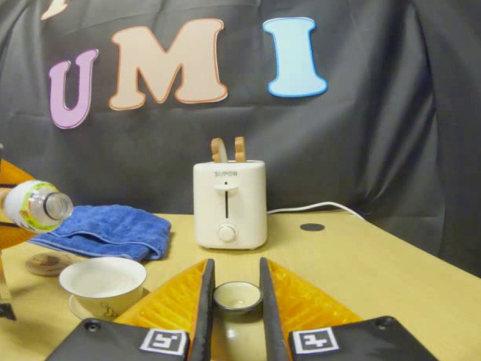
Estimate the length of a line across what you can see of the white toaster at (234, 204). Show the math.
Actual size ≈ 13.7 cm
Endpoints: (193, 206), (265, 204)
Size in the image = √((265 - 193)² + (206 - 204)²) = 72 px
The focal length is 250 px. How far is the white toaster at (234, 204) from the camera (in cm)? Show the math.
Depth = focal length · actual size / size in the image = 250 · 13.7 / 72 = 47.6 cm
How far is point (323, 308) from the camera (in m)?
0.09
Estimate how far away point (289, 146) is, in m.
0.76
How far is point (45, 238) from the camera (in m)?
0.37
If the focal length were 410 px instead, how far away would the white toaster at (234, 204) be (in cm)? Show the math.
Depth = focal length · actual size / size in the image = 410 · 13.7 / 72 = 78.0 cm
